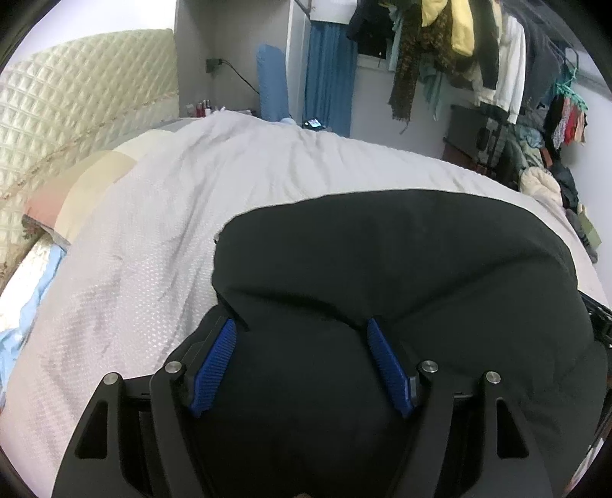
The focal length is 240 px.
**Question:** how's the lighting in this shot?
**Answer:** bright enough, soft indoor light

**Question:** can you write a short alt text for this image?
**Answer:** a robot gripper reaches toward a piece of black fabric lying on a bed, with clothes hanging in the background.

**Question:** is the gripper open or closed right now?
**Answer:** it looks open

**Question:** What's the depth of the surface at (x=279, y=165) in this frame in cm? Use a full sentence.
**Answer:** The surface at (x=279, y=165) appears at a camera distance of 51.7 centimeters.

